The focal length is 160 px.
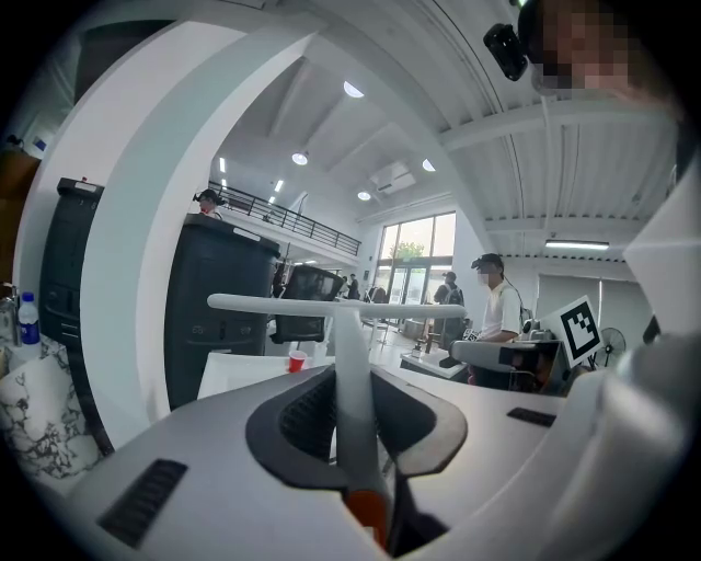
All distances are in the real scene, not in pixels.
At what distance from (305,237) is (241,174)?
3247 mm

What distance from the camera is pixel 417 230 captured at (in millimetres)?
5636

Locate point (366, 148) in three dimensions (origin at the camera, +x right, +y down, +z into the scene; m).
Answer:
(0.479, -4.026, 4.171)

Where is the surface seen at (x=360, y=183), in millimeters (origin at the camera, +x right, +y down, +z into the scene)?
(391, -3696, 5648)

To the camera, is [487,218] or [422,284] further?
[422,284]

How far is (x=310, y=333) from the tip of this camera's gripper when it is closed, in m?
1.294

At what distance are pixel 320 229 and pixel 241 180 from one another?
3.460 meters

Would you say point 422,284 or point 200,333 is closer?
point 200,333

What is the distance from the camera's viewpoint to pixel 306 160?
4.514 meters

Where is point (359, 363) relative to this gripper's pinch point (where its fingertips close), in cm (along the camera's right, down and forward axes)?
(-0.2, -0.4, -1.5)

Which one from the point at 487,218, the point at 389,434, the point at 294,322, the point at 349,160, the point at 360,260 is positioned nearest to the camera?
the point at 389,434

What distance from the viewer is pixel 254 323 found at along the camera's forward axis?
78.4 cm

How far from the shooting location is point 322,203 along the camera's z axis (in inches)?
245.70

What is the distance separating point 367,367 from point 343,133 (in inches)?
228.17

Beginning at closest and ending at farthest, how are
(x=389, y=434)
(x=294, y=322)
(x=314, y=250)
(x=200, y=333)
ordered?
(x=389, y=434) → (x=200, y=333) → (x=294, y=322) → (x=314, y=250)

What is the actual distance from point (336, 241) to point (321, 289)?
5.694m

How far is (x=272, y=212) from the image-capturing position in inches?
207.90

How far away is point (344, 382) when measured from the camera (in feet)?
0.292

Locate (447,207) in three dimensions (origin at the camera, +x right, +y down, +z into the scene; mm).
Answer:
(3242, -2497, 4804)

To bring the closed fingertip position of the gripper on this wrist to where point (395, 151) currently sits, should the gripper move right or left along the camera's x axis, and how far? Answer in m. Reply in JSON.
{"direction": "right", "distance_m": 1.321}

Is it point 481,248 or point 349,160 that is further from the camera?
point 349,160

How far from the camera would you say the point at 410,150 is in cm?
381.9

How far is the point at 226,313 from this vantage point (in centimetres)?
64.9

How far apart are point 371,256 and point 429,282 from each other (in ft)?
8.586

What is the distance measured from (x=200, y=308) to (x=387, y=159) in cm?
573.5

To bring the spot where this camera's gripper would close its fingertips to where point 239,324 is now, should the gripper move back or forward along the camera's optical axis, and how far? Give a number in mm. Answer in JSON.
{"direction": "forward", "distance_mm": 597}

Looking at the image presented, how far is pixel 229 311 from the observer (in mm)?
662
